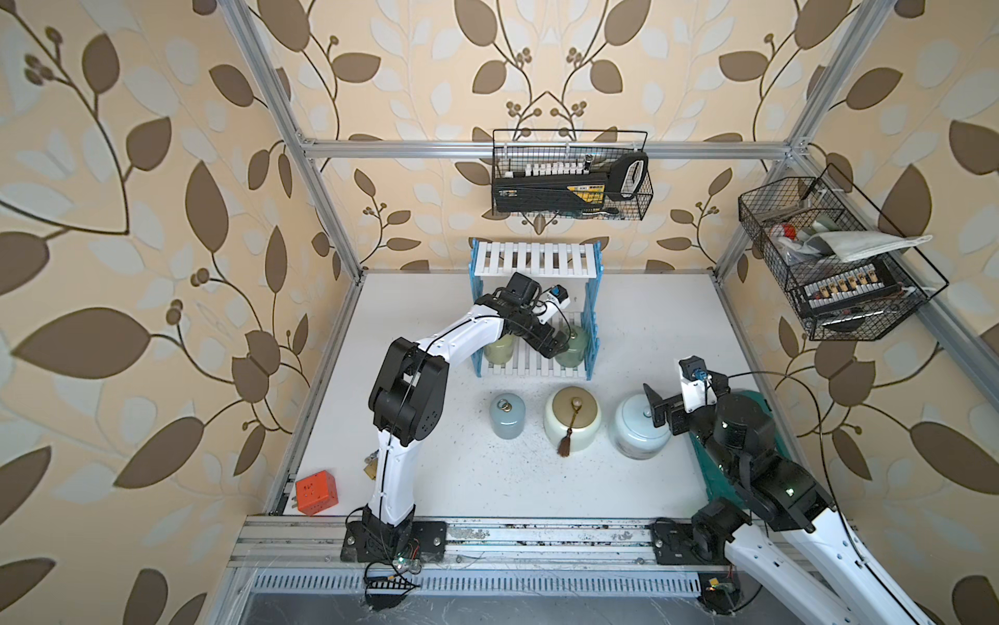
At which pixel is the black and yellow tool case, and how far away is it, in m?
(625, 180), 0.884 m
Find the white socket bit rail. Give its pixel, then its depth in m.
(532, 170), 0.845 m
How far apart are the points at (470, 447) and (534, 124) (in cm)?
77.0
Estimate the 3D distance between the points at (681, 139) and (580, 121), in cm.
25.6
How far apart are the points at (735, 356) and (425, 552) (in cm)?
88.8
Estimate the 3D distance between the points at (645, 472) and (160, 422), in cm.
89.1
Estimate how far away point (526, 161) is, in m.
0.942
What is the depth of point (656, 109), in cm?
87.6
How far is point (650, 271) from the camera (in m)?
1.259
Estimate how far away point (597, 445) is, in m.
0.883
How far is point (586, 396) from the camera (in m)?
0.848
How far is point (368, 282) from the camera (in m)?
1.231
